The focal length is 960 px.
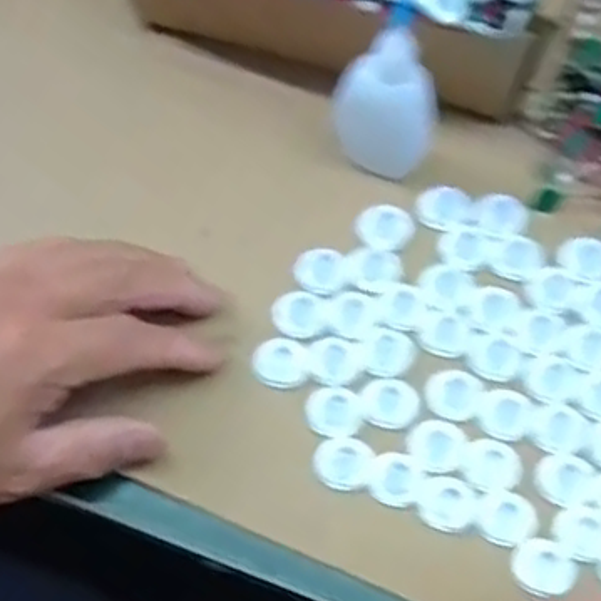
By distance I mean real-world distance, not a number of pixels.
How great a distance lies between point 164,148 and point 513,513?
1.296 feet

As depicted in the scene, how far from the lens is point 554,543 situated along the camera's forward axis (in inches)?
15.66

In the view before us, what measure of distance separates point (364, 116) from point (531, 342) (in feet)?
0.42

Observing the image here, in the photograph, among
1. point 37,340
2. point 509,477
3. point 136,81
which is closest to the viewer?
point 37,340

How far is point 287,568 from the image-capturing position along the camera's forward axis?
1.315 ft

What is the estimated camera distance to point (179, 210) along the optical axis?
2.337 ft

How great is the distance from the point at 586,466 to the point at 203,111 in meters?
0.39

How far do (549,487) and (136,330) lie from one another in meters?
0.19

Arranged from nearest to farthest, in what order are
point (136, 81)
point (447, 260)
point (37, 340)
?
point (37, 340)
point (447, 260)
point (136, 81)

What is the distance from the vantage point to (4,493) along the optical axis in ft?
1.23

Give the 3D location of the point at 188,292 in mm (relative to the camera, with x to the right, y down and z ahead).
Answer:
(-49, -3, 420)

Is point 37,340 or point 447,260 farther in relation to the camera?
point 447,260

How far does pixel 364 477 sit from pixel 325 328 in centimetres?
7.2

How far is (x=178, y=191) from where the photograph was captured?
2.321 ft

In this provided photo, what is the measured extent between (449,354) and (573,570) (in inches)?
4.20

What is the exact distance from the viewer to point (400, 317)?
17.41 inches

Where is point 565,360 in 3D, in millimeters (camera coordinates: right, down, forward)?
(119, 27, 433)

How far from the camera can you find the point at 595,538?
398 mm

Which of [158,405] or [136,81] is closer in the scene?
[158,405]

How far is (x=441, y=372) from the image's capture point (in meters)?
0.43

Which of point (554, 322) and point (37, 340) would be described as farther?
point (554, 322)

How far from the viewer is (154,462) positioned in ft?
1.34

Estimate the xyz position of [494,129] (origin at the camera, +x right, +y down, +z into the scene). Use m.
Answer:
(0.100, -0.088, 0.507)
